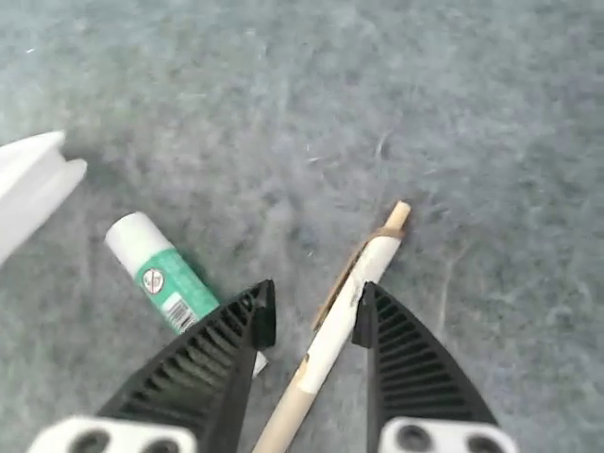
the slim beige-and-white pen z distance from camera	15.6 cm
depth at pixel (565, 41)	15.6 cm
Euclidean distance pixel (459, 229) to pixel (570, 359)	5.6 cm
